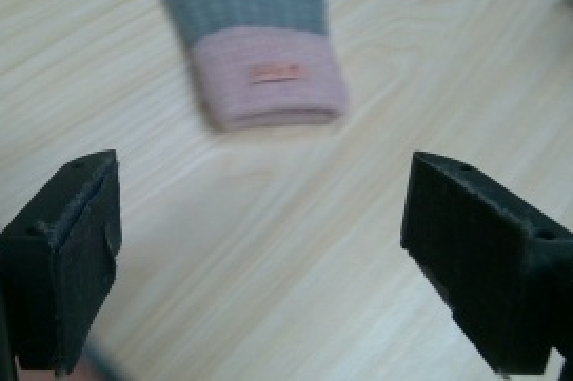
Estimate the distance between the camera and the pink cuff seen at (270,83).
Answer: 24.0 cm
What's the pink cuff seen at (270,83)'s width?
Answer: 7.7 cm
